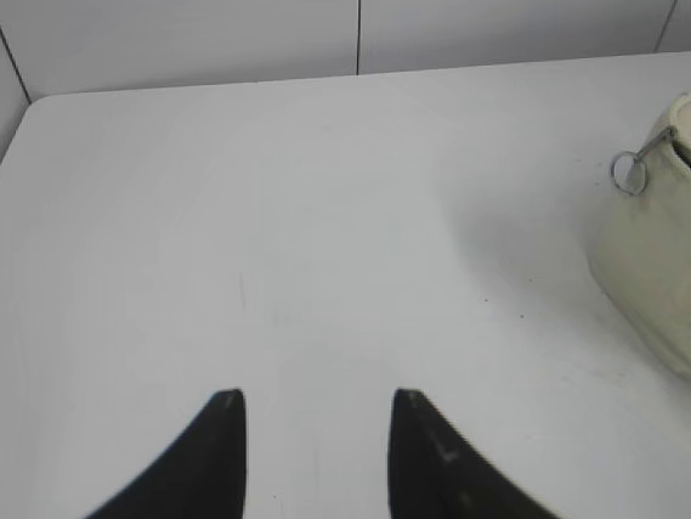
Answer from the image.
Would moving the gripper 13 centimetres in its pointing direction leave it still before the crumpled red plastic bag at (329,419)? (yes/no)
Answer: No crumpled red plastic bag in view.
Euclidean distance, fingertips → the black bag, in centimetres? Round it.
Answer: No black bag in this image.
